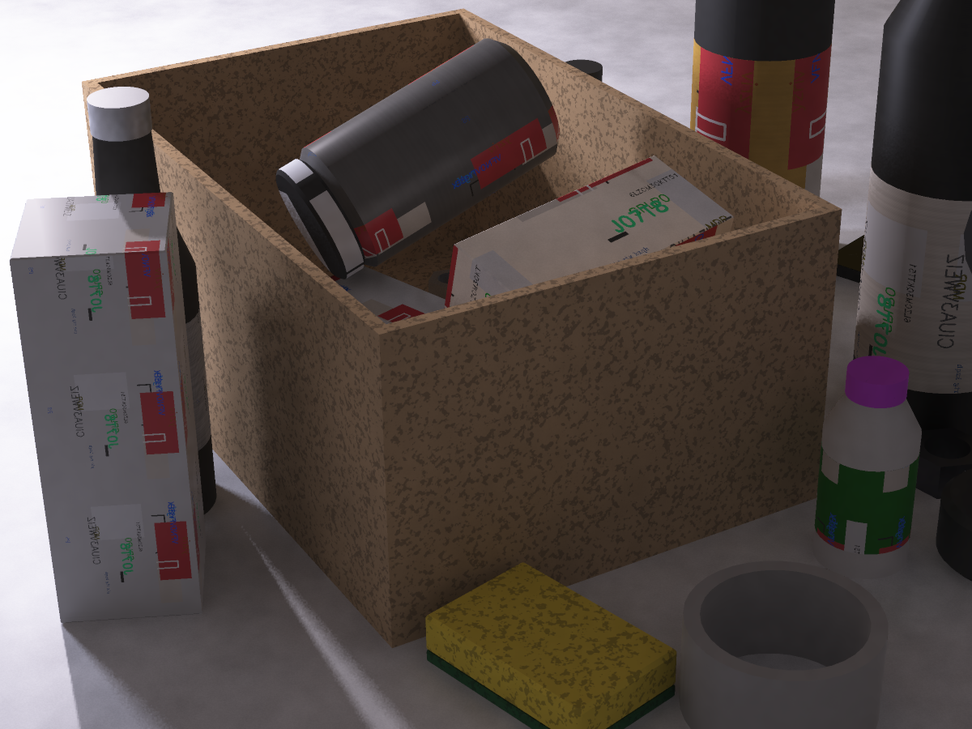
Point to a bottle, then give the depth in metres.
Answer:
(867,473), 0.935 metres

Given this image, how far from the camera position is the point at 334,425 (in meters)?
0.911

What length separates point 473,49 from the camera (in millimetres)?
1048

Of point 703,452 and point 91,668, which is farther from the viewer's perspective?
point 703,452

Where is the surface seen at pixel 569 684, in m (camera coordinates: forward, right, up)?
(0.849, 0.037, -0.142)

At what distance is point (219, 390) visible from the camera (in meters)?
1.047

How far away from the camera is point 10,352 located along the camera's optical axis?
1190mm

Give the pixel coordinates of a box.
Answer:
(112, 403)

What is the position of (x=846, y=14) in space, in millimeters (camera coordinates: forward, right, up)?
(1762, 333, 323)

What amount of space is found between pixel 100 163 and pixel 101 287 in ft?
0.334

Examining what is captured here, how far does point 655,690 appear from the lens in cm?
86.9

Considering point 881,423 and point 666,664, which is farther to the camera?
point 881,423

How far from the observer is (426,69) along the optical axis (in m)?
1.237

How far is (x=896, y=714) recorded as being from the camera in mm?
870

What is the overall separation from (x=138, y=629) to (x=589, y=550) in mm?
226

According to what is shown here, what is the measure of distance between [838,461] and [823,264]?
3.94 inches

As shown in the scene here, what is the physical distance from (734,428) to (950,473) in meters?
0.133

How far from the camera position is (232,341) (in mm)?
1009

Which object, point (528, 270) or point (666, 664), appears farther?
point (528, 270)
